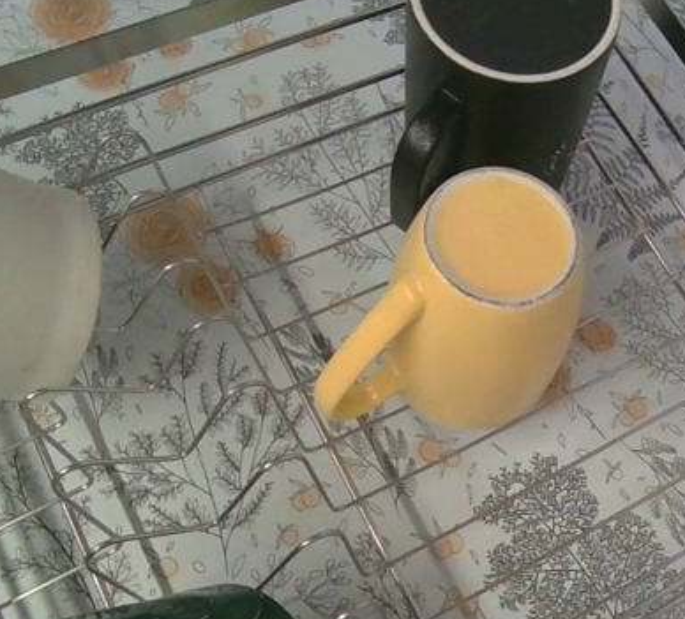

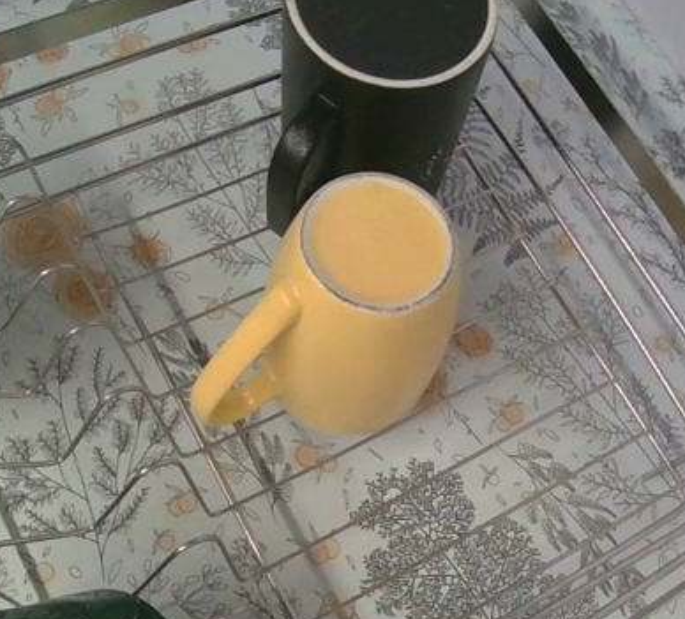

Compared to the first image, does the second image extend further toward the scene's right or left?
right
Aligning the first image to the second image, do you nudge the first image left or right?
left
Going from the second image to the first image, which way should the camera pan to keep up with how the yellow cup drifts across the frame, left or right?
right
